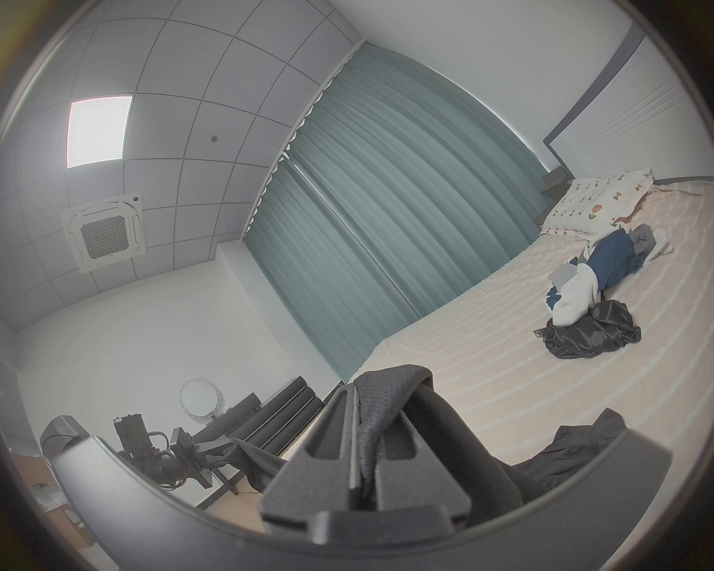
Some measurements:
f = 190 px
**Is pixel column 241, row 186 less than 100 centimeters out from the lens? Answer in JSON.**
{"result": false}

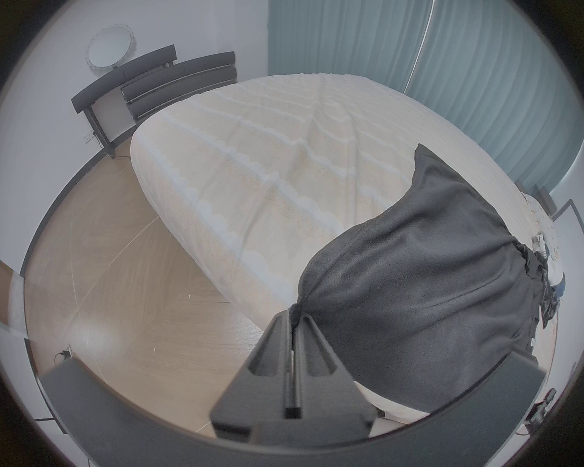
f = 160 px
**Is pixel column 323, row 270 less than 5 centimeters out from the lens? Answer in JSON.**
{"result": false}

